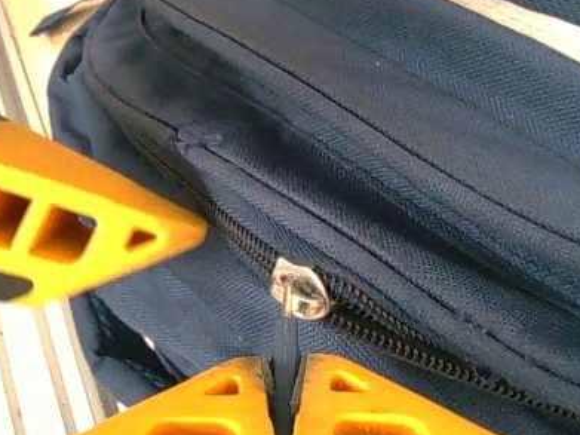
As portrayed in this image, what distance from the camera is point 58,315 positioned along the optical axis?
0.32 metres

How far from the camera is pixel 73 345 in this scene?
30.7 cm

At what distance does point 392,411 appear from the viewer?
74 mm

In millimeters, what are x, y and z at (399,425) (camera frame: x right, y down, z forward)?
(13, 25, 73)

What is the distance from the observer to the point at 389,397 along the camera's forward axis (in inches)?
3.09

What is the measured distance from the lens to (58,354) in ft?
1.02

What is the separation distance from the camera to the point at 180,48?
18.5 centimetres

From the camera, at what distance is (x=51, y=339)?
31.4 cm

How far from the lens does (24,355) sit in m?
0.32

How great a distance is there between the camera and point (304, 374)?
0.278 ft
